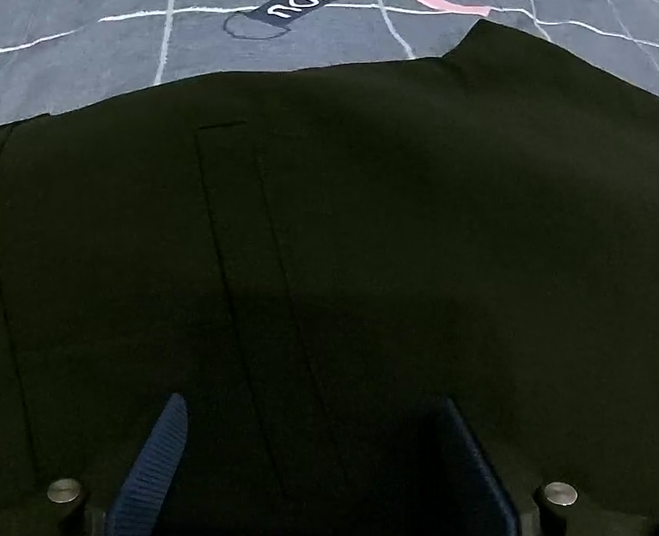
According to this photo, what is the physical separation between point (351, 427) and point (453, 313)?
0.144 ft

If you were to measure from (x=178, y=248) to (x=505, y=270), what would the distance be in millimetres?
98

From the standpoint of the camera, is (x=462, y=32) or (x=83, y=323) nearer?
(x=83, y=323)

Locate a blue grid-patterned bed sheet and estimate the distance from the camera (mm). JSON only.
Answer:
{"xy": [41, 49], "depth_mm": 200}

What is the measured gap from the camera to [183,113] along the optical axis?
0.14m

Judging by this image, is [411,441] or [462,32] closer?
[411,441]

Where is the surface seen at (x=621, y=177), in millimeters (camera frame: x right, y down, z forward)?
(131, -41, 178)

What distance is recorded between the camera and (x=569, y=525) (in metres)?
0.06

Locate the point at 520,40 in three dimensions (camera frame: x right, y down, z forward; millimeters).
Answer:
(105, -124, 220)

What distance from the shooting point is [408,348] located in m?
0.12

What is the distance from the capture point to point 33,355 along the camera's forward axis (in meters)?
0.10

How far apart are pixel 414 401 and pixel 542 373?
42mm

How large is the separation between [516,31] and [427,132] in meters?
0.13

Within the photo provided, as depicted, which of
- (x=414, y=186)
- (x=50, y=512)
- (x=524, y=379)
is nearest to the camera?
(x=50, y=512)

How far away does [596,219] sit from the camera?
0.524ft

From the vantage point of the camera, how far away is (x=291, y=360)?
116 mm

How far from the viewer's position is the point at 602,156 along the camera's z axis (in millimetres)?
184

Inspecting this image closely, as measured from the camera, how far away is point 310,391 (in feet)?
0.37
